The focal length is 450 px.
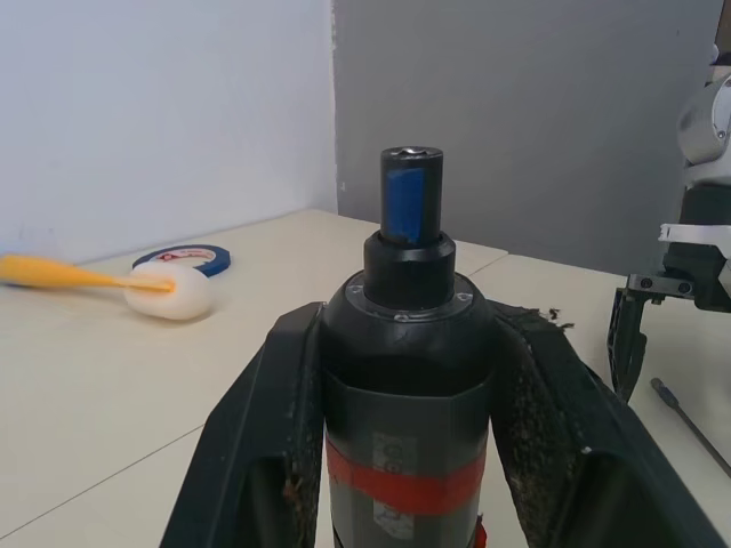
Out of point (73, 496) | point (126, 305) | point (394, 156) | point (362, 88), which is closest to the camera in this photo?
point (394, 156)

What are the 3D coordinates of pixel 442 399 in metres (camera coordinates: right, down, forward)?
(0.013, 0.020, 0.074)

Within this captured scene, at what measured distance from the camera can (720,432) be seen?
0.882 ft

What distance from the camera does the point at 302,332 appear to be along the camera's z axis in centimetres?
7.8

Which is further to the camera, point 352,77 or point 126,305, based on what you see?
point 352,77

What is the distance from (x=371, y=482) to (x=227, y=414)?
33 millimetres

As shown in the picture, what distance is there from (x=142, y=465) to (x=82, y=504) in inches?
1.27

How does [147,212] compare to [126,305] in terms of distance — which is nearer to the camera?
[126,305]

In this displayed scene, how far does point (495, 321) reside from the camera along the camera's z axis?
0.265 feet

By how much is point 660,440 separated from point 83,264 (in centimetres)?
62.9

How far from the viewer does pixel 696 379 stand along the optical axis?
1.041 feet

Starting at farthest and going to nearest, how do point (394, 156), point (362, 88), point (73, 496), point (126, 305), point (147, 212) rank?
point (362, 88), point (147, 212), point (126, 305), point (73, 496), point (394, 156)

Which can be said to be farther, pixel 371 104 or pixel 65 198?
pixel 371 104

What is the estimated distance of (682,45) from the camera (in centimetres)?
52.5

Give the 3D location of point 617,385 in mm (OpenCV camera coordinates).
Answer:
(154, 67, 272)

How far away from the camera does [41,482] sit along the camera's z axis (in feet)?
0.788

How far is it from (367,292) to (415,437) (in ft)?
0.085

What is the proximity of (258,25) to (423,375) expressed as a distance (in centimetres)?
75.6

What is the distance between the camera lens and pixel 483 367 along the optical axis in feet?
0.251

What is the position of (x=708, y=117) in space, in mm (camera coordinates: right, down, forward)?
(186, -87, 240)

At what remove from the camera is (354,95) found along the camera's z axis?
0.805 metres

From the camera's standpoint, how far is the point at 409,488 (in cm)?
8.0

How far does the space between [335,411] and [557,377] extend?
38mm
